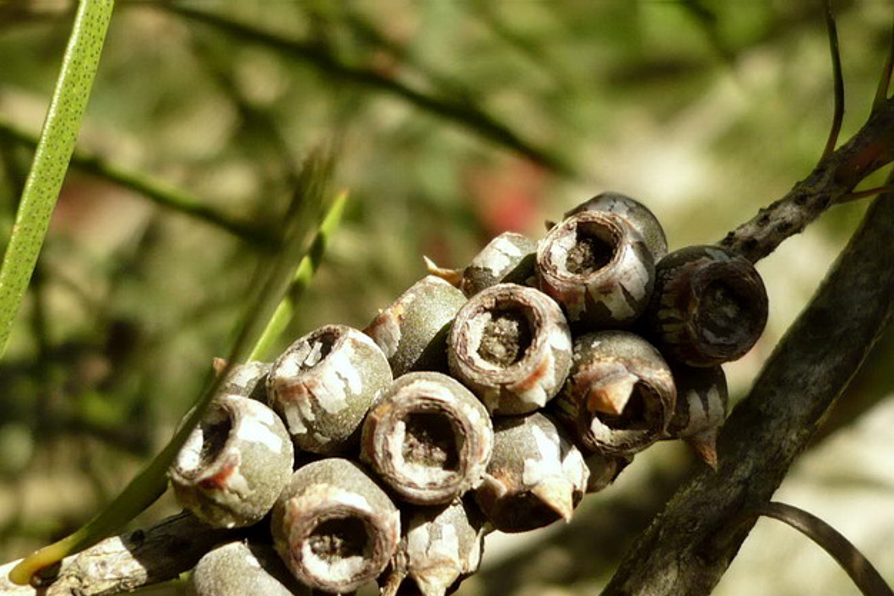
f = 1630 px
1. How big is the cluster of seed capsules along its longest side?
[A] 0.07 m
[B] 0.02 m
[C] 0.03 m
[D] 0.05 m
C
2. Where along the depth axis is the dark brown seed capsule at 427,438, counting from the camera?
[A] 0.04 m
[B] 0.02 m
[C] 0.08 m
C
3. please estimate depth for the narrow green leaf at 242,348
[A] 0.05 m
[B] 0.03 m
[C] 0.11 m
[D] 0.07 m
D
